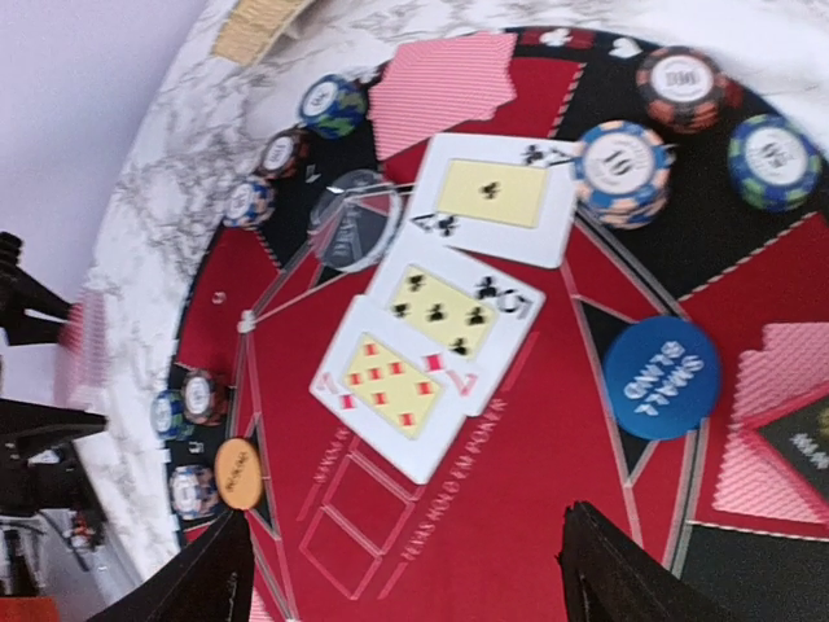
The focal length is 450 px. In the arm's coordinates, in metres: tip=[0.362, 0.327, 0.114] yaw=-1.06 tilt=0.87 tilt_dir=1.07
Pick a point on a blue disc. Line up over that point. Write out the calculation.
Blue disc: at (661, 368)
Spot straight below the gripper: (533, 478)
Offset right in the picture ≈ 0.057 m
Offset up in the picture ≈ 0.042 m
Picture right, in the arm's axes = (cos(yaw), sin(yaw)) = (cos(-1.06), sin(-1.06)) = (0.489, -0.872)
Picture up, in the arm's axes = (-sin(yaw), cos(yaw)) = (0.872, 0.489)
Move = offset right × picture right + offset up × picture up = 0.057 × (0.489, -0.872) + 0.042 × (0.872, 0.489) = (0.064, -0.029) m
New position = tip + move = (0.362, 0.327) + (0.064, -0.029) = (0.426, 0.298) m
Distance to move = √(0.064² + (-0.029)²) = 0.070 m
Already lined up (within 0.02 m)? 0.070 ≥ 0.02, so no
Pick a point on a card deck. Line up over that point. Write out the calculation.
Card deck: at (494, 195)
Spot straight below the gripper: (533, 478)
Offset right in the picture ≈ -0.010 m
Offset up in the picture ≈ 0.133 m
Picture right, in the arm's axes = (cos(yaw), sin(yaw)) = (cos(-1.06), sin(-1.06)) = (0.489, -0.872)
Picture up, in the arm's axes = (-sin(yaw), cos(yaw)) = (0.872, 0.489)
Move = offset right × picture right + offset up × picture up = -0.010 × (0.489, -0.872) + 0.133 × (0.872, 0.489) = (0.111, 0.074) m
New position = tip + move = (0.362, 0.327) + (0.111, 0.074) = (0.473, 0.401) m
Distance to move = √(0.111² + 0.074²) = 0.133 m
Already lined up (within 0.02 m)? 0.133 ≥ 0.02, so no
